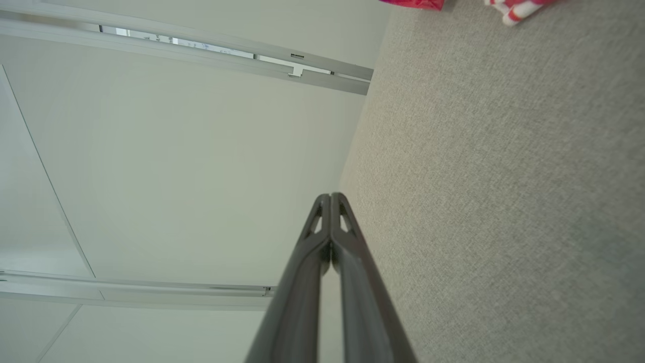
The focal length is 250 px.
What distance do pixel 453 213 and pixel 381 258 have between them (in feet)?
0.397

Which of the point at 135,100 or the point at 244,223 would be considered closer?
the point at 135,100

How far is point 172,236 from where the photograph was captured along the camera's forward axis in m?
0.983

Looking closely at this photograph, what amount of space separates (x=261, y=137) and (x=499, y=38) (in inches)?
27.61

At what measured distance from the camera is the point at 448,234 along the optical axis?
0.185 m

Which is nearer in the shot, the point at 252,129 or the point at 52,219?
the point at 252,129

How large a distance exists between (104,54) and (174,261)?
811 mm

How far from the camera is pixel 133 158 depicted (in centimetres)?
79.2

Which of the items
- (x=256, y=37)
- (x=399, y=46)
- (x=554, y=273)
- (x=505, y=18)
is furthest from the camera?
(x=256, y=37)

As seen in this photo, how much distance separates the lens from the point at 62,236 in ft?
3.065

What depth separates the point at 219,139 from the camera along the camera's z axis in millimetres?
781

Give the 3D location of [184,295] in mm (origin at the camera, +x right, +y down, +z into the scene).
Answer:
(-641, 547, 1158)

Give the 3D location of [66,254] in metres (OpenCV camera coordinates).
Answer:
(-1.054, 0.314, 0.988)

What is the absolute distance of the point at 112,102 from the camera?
692 millimetres

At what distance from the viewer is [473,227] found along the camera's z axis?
0.165 meters

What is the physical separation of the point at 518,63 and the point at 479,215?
9.5 centimetres

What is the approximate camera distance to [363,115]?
1.400 ft

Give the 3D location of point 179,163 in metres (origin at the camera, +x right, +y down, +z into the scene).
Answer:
(-0.465, -0.054, 0.813)

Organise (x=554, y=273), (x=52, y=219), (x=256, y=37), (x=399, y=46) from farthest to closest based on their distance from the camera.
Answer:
(x=52, y=219) > (x=256, y=37) > (x=399, y=46) > (x=554, y=273)

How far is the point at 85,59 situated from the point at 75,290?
1073mm

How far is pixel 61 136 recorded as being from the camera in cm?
73.1

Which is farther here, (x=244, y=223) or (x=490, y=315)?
(x=244, y=223)

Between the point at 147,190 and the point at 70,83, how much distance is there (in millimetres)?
377
